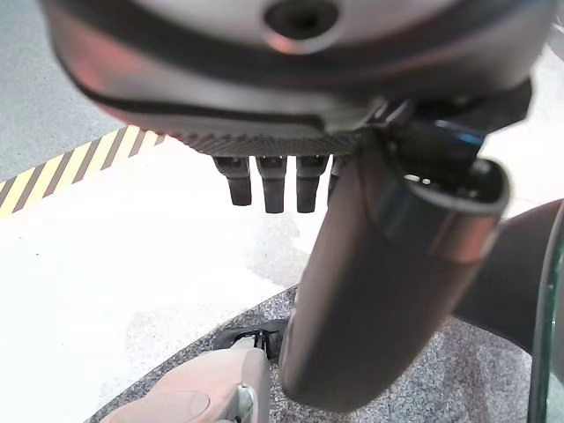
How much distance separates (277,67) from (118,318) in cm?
61.4

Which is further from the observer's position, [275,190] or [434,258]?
[275,190]

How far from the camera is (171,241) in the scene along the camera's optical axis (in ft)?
1.86

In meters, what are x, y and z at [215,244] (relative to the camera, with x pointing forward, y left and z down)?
(0.571, 0.172, 0.049)

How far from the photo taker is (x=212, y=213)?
0.59 metres

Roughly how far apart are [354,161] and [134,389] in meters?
0.60

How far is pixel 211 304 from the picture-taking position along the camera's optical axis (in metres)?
0.54

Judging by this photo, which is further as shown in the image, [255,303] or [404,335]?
[255,303]

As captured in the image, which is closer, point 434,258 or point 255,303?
point 434,258

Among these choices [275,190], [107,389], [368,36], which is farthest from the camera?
[107,389]

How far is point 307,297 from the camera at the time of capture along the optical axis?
95 mm

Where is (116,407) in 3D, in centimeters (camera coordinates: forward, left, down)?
(46.9, 31.6, 32.8)

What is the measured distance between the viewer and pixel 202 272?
55.3cm

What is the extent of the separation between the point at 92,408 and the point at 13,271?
31.4cm

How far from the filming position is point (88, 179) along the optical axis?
0.60 meters

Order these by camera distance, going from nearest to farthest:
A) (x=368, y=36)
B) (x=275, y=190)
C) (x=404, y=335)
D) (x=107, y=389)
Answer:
(x=368, y=36), (x=404, y=335), (x=275, y=190), (x=107, y=389)

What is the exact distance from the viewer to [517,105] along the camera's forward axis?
0.06 meters

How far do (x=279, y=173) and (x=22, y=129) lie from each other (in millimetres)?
815

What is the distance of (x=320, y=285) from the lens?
85 mm

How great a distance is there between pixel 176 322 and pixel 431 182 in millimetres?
569

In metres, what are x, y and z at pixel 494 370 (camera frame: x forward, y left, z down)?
(0.547, -0.407, 0.305)

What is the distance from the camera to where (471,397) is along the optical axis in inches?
20.78

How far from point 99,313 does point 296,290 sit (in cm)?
38.5
